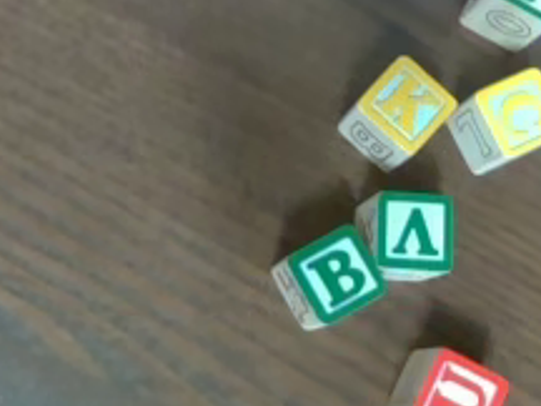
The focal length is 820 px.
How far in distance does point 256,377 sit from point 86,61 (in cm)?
15.2

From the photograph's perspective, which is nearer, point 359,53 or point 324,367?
point 324,367

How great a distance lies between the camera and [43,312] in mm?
323

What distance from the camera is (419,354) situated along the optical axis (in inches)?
13.26

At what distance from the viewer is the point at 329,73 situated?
36.9cm

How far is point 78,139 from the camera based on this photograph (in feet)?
1.119

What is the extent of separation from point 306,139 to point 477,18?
0.090m

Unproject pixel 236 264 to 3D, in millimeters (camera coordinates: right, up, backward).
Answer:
(-15, -26, -343)

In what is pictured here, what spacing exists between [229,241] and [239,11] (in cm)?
10.2

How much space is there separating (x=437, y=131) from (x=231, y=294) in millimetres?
114

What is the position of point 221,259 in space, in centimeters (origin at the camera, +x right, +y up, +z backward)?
(-2.1, -2.4, -34.2)

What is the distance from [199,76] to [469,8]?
4.68 inches

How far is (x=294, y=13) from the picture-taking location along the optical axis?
1.220 ft

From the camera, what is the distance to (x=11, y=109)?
33.8 centimetres

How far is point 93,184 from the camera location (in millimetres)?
338

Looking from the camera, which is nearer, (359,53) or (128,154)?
(128,154)

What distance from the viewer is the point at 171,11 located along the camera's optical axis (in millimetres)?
361

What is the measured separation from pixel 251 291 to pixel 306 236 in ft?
0.110

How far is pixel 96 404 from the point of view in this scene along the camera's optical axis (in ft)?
1.047

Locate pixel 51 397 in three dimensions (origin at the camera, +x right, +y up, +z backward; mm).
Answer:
(-89, -78, -316)

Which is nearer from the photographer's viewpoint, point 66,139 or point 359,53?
point 66,139
